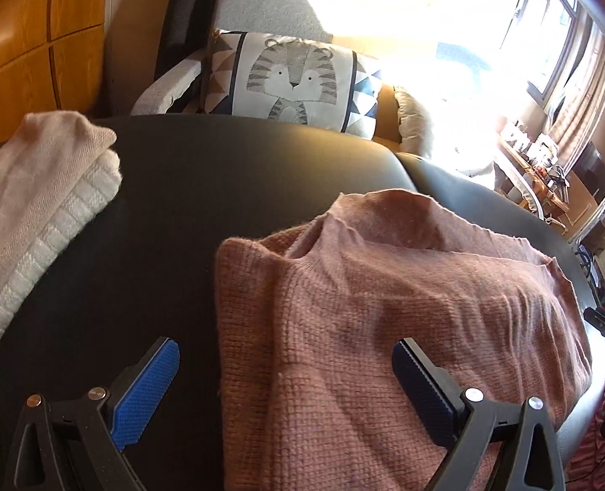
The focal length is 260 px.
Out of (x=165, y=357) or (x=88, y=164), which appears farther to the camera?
(x=88, y=164)

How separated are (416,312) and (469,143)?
96.1 cm

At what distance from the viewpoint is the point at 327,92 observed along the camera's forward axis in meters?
0.656

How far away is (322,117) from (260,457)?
2.496 feet

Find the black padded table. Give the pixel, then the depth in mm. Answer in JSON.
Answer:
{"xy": [214, 186], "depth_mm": 222}

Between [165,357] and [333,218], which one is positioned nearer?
[165,357]

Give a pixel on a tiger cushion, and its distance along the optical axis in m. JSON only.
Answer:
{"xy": [290, 81], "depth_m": 0.629}

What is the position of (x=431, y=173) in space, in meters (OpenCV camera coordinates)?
(0.206, -0.116, 0.369)

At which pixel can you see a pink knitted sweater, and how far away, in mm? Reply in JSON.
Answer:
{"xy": [396, 313], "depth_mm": 150}

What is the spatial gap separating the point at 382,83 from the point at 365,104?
0.167 meters

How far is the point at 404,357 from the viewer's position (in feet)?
0.319

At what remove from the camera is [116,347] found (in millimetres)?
118

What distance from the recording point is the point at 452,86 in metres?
0.774

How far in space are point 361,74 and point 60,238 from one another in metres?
0.818

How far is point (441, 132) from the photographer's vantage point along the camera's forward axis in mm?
749

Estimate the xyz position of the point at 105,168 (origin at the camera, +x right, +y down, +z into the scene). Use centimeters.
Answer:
(-16.3, -6.8, 16.6)

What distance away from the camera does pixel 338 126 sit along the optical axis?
70.6cm

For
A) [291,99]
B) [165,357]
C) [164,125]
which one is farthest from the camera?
[291,99]

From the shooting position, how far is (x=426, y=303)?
0.508 ft

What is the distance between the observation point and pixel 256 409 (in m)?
0.105
